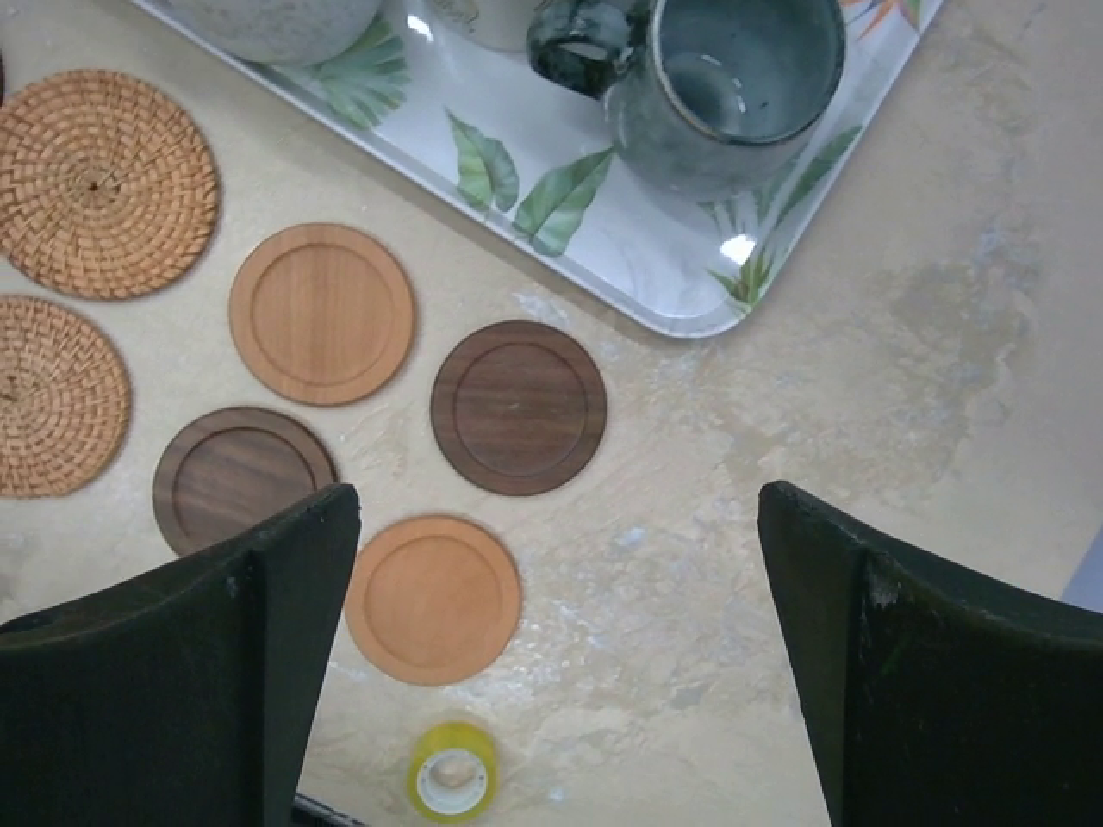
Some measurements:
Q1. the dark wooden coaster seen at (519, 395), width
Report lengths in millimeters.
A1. 89

